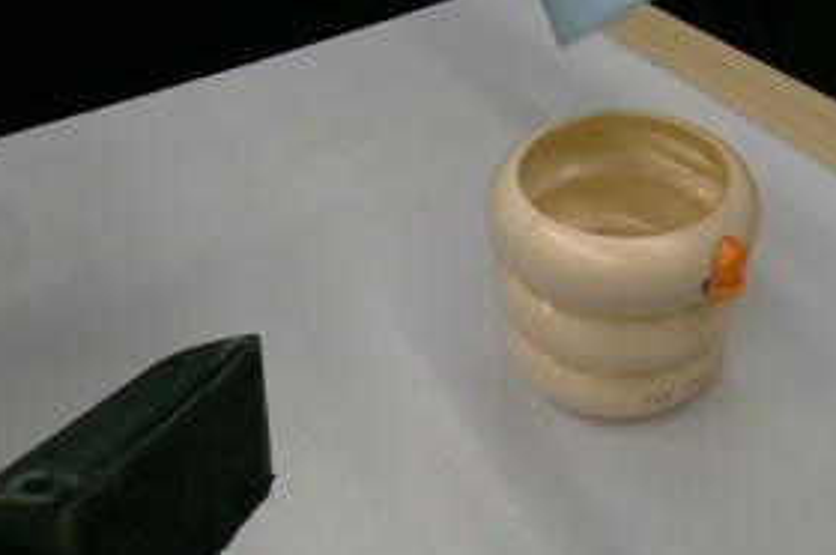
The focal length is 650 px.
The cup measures 0.09 m across.
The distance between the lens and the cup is 0.22 m.
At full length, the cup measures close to 0.13 m.
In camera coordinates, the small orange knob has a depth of 0.22 m.
